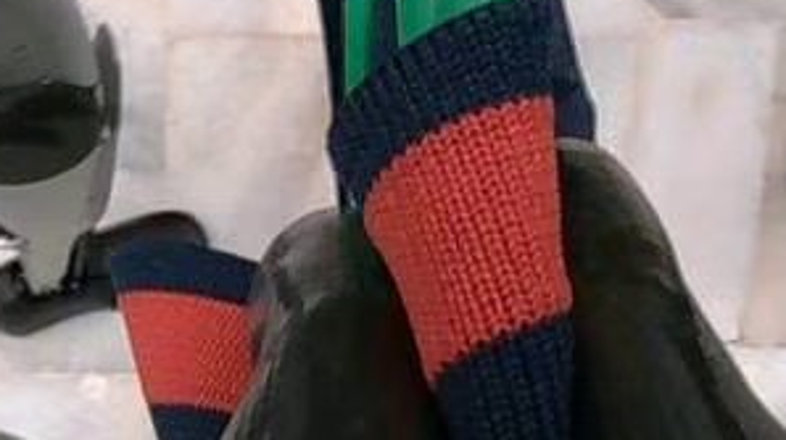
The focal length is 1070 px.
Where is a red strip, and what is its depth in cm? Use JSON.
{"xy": [465, 209], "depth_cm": 6.2}
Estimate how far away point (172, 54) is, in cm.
93.9
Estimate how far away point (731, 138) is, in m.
0.932
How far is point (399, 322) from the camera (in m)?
0.064
